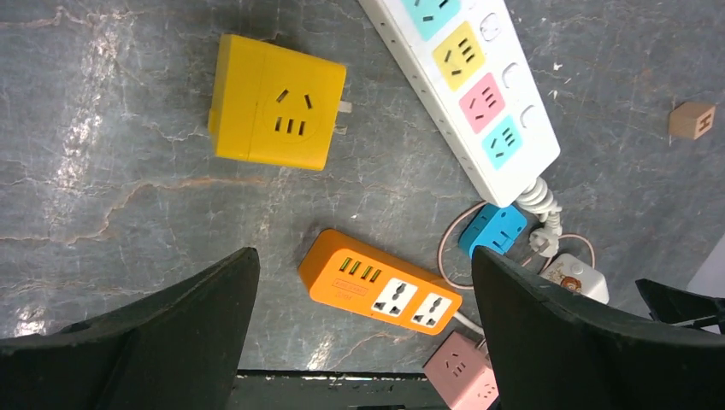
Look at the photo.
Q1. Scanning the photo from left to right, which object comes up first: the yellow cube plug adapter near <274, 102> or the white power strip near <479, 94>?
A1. The yellow cube plug adapter

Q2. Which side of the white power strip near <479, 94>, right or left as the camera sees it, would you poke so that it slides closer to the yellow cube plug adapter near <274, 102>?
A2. Right

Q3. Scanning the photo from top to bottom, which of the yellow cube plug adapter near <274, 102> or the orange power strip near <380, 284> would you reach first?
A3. The yellow cube plug adapter

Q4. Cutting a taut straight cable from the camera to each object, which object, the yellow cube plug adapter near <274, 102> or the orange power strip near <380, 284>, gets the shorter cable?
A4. The yellow cube plug adapter

